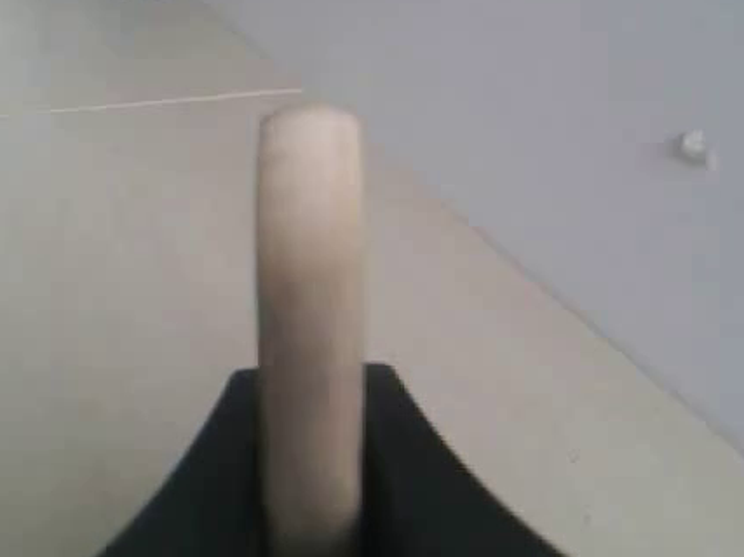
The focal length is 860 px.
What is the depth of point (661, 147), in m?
0.411
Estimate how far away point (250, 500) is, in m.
0.087
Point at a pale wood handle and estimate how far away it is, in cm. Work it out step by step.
Pixel: (311, 174)
Edge pixels: (260, 375), (361, 375)
Span in pixels = 361 − 260 = 101 px
True span ≈ 1.0 cm
Depth = focal length × true span / span in pixels = 860 × 1.0 / 101 = 8.5 cm
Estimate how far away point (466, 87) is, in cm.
57.4
